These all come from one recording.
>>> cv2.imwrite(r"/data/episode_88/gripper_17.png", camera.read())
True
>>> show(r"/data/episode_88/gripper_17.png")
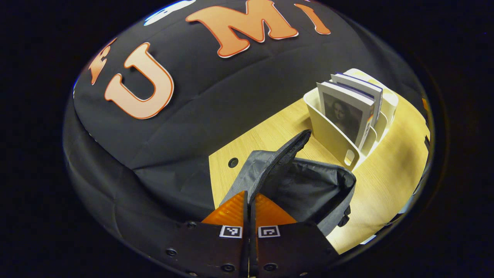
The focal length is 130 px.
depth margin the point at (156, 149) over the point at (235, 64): 0.151m
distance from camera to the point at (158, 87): 0.327m
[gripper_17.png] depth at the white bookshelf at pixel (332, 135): 0.289m
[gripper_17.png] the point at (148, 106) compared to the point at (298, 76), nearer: the point at (148, 106)
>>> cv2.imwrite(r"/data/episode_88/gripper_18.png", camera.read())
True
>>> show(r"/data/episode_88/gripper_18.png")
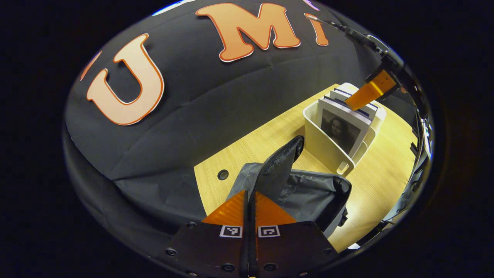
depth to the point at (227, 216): 0.084m
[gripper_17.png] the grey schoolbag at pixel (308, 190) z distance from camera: 0.328m
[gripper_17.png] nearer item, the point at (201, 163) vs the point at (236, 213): the point at (236, 213)
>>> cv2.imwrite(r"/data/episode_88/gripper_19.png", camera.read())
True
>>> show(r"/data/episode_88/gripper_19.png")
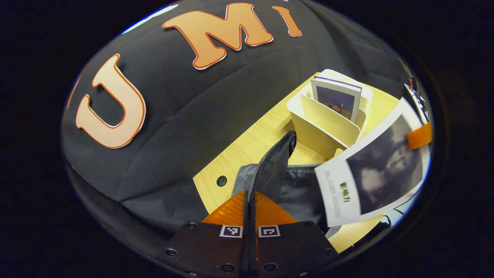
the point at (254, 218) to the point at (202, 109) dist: 0.436m
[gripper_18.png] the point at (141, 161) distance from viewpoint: 0.416m
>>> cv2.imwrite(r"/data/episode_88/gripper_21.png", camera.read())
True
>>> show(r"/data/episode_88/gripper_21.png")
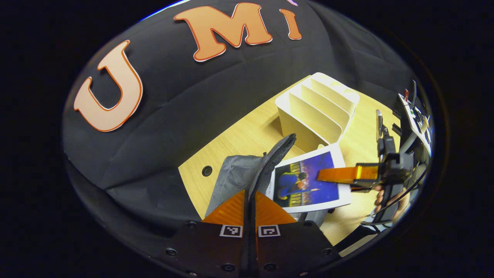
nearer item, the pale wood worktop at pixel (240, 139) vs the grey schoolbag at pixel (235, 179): the grey schoolbag
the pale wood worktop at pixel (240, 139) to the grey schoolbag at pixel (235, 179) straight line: 0.237m
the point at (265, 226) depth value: 0.065m
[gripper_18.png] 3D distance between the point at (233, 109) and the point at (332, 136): 0.395m
